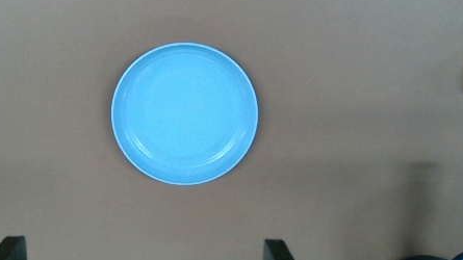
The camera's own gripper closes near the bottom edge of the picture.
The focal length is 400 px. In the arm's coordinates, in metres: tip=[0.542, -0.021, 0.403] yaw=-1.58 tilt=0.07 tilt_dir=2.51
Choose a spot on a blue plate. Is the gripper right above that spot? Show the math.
Blue plate: at (185, 105)
Spot straight below the gripper: (176, 95)
Error right in the image ~ 0.012 m
Error up in the image ~ -0.014 m
Image right, in the arm's axes = (cos(yaw), sin(yaw)) = (cos(-1.58), sin(-1.58)) = (-0.009, -1.000)
Image up, in the arm's axes = (-sin(yaw), cos(yaw)) = (1.000, -0.009)
Move = error right * image right + error up * image up = 0.012 * (-0.009, -1.000) + (-0.014) * (1.000, -0.009) = (-0.014, -0.012) m
New position = tip + move = (0.542, -0.021) + (-0.014, -0.012) = (0.528, -0.033) m
Distance to move = sqrt((-0.014)**2 + (-0.012)**2) = 0.018 m
Lined up (within 0.02 m)? 0.018 < 0.02, so yes
